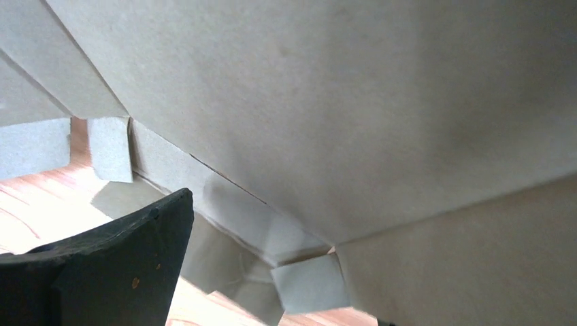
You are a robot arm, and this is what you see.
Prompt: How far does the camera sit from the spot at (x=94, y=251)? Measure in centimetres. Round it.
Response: The camera is 7 cm from the spot at (x=94, y=251).

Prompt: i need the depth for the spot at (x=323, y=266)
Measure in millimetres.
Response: I'd estimate 136 mm.

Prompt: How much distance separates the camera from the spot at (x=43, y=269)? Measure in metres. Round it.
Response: About 0.06 m from the camera.

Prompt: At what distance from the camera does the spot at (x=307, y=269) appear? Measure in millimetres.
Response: It's roughly 142 mm from the lens.

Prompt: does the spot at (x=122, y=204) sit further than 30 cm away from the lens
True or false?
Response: False

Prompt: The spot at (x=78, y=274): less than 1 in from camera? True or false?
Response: False

